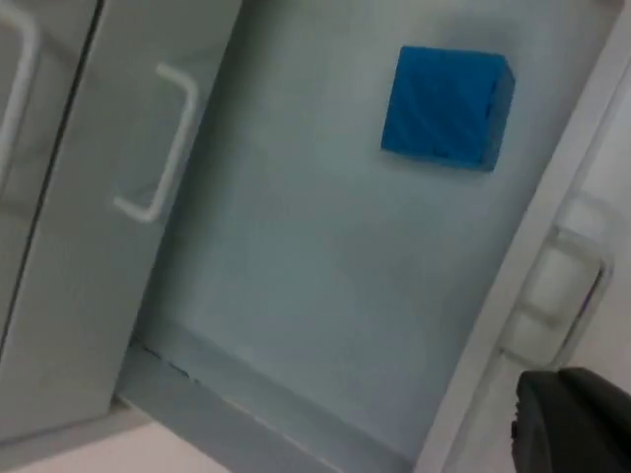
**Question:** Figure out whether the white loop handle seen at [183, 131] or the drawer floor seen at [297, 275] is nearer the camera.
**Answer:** The white loop handle.

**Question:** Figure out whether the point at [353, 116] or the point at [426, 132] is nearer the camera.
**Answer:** The point at [426, 132].

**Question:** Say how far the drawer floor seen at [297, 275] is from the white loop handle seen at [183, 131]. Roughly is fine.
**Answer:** Approximately 0.12 m.

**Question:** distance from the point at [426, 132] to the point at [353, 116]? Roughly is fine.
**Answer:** Approximately 0.09 m.

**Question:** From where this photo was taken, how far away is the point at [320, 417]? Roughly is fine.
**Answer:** Approximately 0.38 m.

